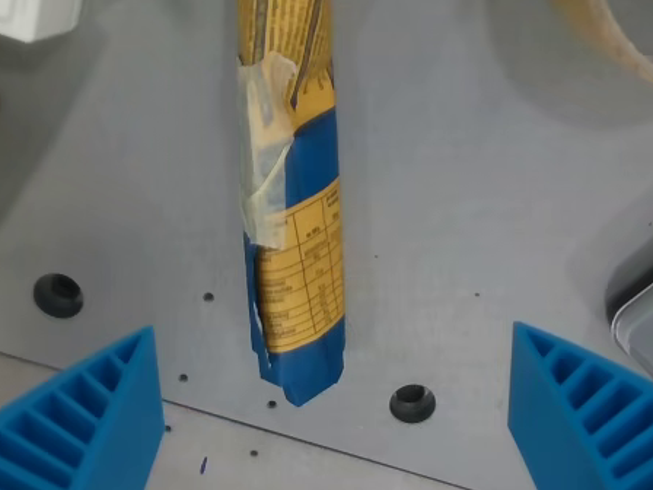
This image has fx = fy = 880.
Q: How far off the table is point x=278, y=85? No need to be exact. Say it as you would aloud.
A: Three centimetres.
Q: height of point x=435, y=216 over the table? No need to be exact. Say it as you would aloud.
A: Zero centimetres.
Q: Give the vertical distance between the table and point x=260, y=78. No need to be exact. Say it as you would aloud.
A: Three centimetres.
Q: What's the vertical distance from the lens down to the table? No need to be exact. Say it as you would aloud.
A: Thirty centimetres.
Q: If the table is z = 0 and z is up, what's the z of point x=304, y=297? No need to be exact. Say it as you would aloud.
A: Three centimetres.
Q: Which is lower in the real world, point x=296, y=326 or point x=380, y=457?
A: Point x=380, y=457.
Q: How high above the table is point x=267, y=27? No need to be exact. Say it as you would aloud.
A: Four centimetres.
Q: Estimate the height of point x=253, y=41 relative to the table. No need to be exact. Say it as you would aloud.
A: Three centimetres.
